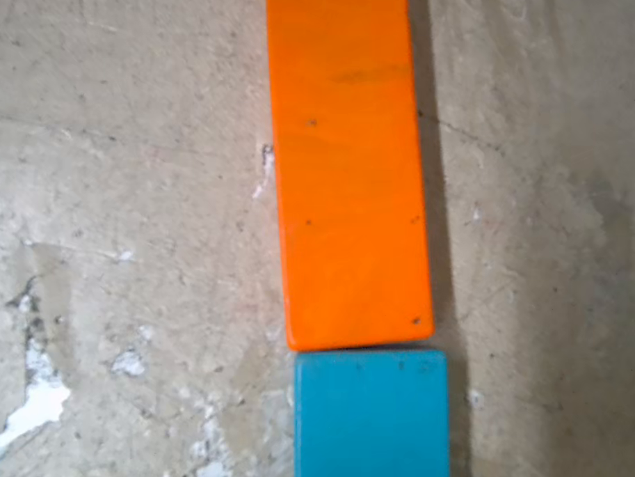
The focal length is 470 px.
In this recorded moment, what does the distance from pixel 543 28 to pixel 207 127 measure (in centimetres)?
8.3

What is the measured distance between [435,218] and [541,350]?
1.48 inches

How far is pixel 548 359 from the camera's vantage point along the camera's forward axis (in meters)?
0.102

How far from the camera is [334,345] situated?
0.088 meters

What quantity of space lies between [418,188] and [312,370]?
0.127ft

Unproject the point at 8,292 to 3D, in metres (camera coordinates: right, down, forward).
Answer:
(-0.062, 0.011, 0.102)

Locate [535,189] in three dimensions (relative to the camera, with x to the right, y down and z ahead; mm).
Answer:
(52, -11, 108)

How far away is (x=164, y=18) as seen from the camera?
111 mm

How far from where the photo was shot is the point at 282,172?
92mm

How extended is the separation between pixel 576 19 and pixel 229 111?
0.285 feet

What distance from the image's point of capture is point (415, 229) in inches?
3.56

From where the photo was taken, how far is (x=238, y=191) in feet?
0.347

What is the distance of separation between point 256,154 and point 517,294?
0.066 meters

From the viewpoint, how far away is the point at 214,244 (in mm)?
104

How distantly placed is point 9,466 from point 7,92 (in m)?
0.071

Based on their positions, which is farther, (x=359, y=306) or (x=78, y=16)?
(x=78, y=16)

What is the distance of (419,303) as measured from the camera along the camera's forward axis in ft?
0.291

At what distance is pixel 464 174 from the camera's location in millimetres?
108

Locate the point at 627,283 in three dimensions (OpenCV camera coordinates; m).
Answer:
(0.075, 0.010, 0.105)
